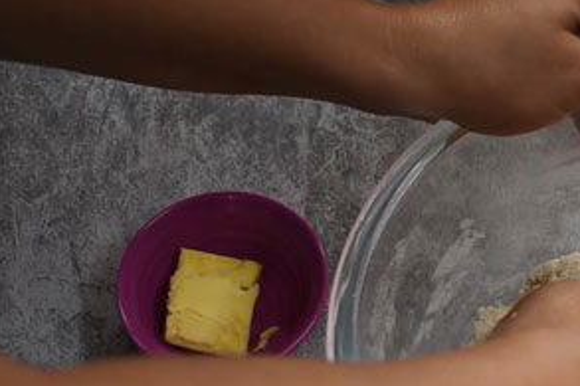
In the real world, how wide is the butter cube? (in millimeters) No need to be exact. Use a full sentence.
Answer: The butter cube is roughly 35 mm across.
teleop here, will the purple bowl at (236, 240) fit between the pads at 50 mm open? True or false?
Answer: false
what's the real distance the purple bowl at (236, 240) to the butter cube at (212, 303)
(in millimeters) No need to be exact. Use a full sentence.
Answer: The straight-line distance between the purple bowl at (236, 240) and the butter cube at (212, 303) is 37 mm.
